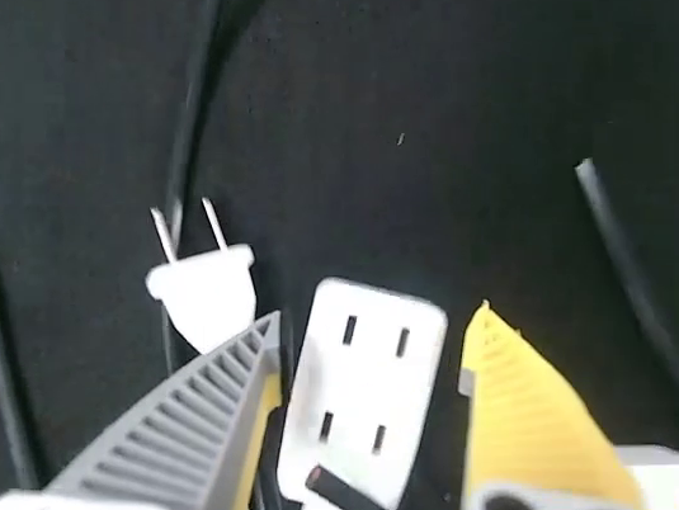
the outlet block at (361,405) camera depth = 139 mm
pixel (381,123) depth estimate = 140 mm
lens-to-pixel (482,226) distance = 142 mm
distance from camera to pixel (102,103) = 134 mm
